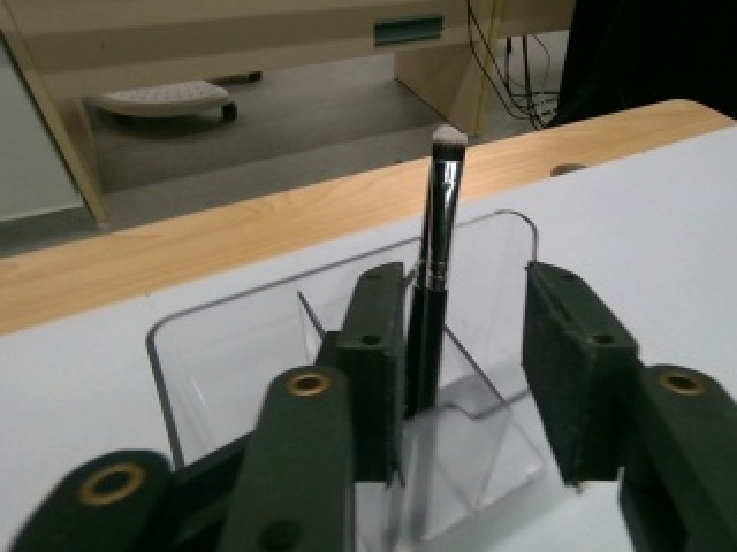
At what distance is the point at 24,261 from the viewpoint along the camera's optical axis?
345mm

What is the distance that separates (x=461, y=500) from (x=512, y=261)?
3.52 inches

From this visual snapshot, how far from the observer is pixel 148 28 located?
1.143m

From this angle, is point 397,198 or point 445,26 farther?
point 445,26

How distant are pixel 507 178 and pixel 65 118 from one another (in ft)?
3.988

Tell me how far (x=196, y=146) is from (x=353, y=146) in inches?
19.61

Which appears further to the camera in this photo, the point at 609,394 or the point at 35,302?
the point at 35,302

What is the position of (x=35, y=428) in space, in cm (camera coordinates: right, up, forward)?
(-14.5, -6.7, 23.3)

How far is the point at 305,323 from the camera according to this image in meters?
0.161

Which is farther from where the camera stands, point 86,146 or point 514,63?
point 514,63

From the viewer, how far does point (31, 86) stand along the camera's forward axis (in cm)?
111.1

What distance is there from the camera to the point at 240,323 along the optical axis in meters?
0.152

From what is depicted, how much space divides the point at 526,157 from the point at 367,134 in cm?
133.1

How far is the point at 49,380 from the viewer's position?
25.2cm

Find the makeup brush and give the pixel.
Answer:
(434,270)

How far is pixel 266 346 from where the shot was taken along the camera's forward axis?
0.517ft

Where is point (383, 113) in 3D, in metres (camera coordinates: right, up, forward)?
(0.059, 0.593, 1.830)

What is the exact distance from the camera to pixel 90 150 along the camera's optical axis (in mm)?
1516
